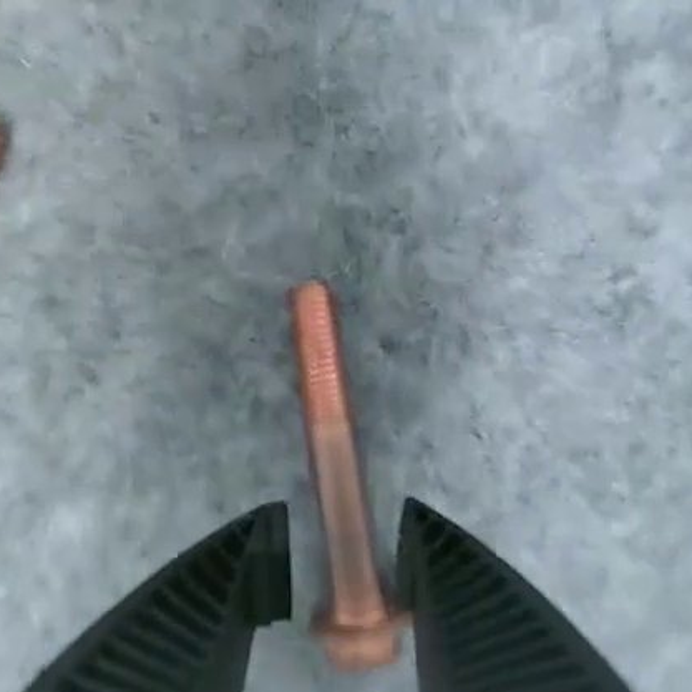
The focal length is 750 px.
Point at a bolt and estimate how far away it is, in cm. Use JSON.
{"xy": [327, 442], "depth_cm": 14.6}
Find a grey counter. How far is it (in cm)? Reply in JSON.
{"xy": [604, 249], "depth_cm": 15.0}
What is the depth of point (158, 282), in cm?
15.3
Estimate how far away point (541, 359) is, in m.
0.15
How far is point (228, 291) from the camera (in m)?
0.15
